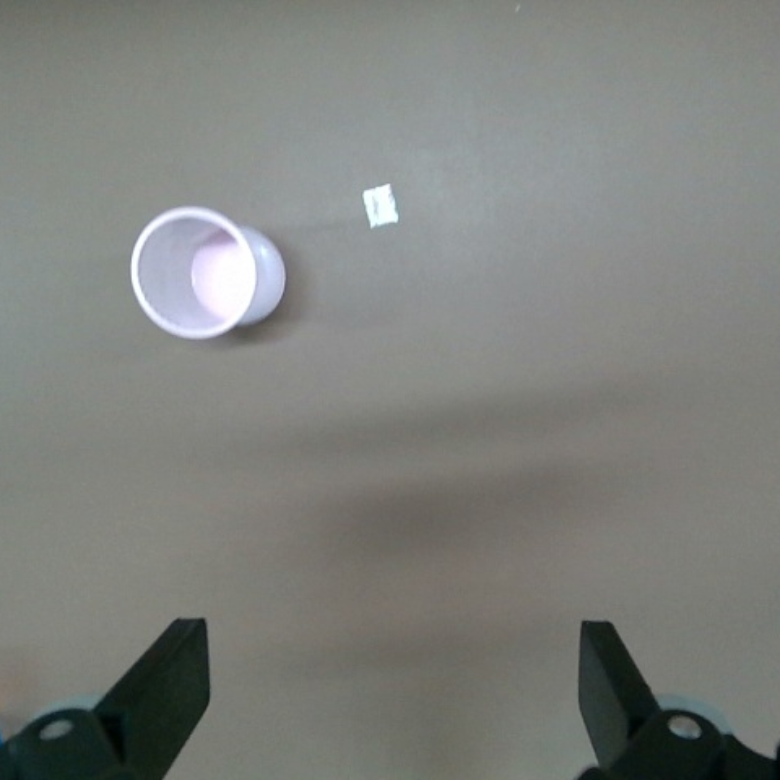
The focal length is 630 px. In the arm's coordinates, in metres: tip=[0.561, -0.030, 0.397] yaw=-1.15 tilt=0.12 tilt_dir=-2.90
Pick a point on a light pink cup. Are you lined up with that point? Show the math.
Light pink cup: pixel (203, 273)
Spot straight below the gripper: (433, 372)
Error right in the picture ≈ -0.194 m
Error up in the picture ≈ 0.090 m
Picture right, in the arm's axes = (cos(yaw), sin(yaw)) = (cos(-1.15), sin(-1.15)) = (0.408, -0.913)
Picture up, in the arm's axes = (-sin(yaw), cos(yaw)) = (0.913, 0.408)
Move = error right × picture right + error up × picture up = -0.194 × (0.408, -0.913) + 0.090 × (0.913, 0.408) = (0.003, 0.214) m
New position = tip + move = (0.561, -0.030) + (0.003, 0.214) = (0.564, 0.184) m
Length of the move = √(0.003² + 0.214²) = 0.214 m
Lined up (within 0.02 m)? 0.214 ≥ 0.02, so no
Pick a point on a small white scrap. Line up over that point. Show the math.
Small white scrap: pixel (379, 208)
Spot straight below the gripper: (433, 372)
Error right in the picture ≈ -0.042 m
Error up in the picture ≈ 0.141 m
Picture right, in the arm's axes = (cos(yaw), sin(yaw)) = (cos(-1.15), sin(-1.15)) = (0.408, -0.913)
Picture up, in the arm's axes = (-sin(yaw), cos(yaw)) = (0.913, 0.408)
Move = error right × picture right + error up × picture up = -0.042 × (0.408, -0.913) + 0.141 × (0.913, 0.408) = (0.112, 0.096) m
New position = tip + move = (0.561, -0.030) + (0.112, 0.096) = (0.673, 0.066) m
Length of the move = √(0.112² + 0.096²) = 0.148 m
Already lined up (within 0.02 m)? 0.148 ≥ 0.02, so no
